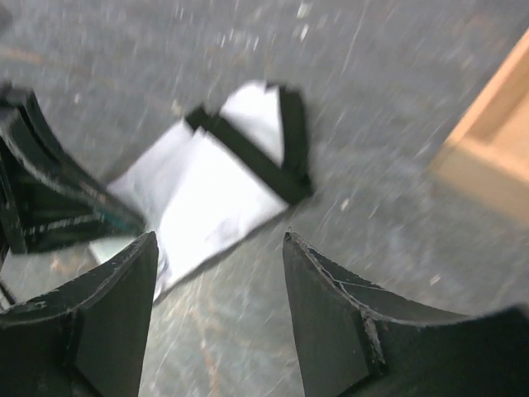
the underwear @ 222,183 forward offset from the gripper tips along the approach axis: 0.087 metres
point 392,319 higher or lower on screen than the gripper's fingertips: lower
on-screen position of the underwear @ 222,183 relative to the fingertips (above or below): above
